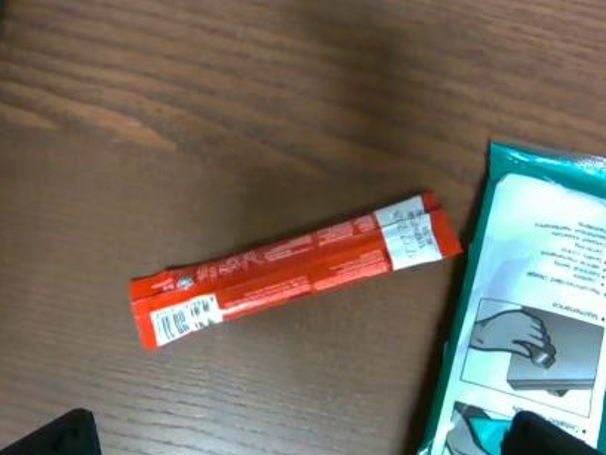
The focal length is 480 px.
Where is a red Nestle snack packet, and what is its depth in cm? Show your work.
Position in the image: (199, 295)
Edges: (135, 316), (447, 220)
Span in the image = √((447 - 135)² + (316 - 220)²) = 326 px
Real span ≈ 15.7 cm
Distance = focal length × real span / span in the image = 480 × 15.7 / 326 = 23.1 cm
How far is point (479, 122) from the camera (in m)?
0.25
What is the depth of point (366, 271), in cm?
22.8
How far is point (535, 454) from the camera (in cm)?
8.3
